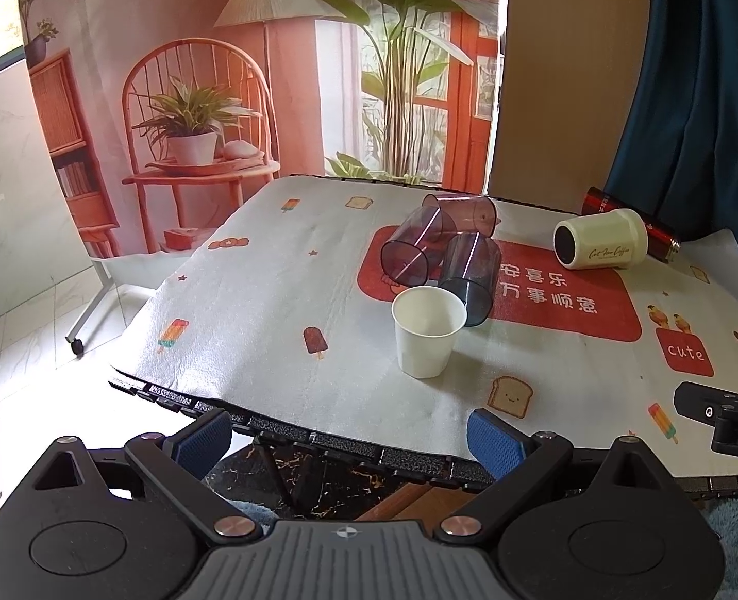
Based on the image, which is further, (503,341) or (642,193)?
(642,193)

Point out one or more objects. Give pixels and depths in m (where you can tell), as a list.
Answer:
- white paper cup [428,330]
- cream coffee cup [601,240]: 0.447 m
- red bottle [660,237]: 0.503 m

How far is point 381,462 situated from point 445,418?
0.069 meters

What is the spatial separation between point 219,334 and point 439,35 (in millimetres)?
698

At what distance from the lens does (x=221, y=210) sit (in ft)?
3.041

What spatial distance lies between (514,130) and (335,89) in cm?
39.0

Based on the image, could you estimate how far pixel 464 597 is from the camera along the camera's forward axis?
4.1 cm

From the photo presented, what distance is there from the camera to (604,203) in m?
0.564

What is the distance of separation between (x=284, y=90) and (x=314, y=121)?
3.90 inches

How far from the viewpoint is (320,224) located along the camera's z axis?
56.1cm

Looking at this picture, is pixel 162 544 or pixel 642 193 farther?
pixel 642 193

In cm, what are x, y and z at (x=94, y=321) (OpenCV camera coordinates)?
(-95.0, 6.3, 108.8)

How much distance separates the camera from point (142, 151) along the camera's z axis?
0.812 meters

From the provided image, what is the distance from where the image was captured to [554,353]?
374 mm

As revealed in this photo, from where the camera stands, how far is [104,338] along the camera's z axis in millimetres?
1037

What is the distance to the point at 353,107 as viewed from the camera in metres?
0.759

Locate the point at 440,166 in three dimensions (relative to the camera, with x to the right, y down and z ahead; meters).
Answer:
(0.163, -0.302, 0.829)

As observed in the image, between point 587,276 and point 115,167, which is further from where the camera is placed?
point 115,167
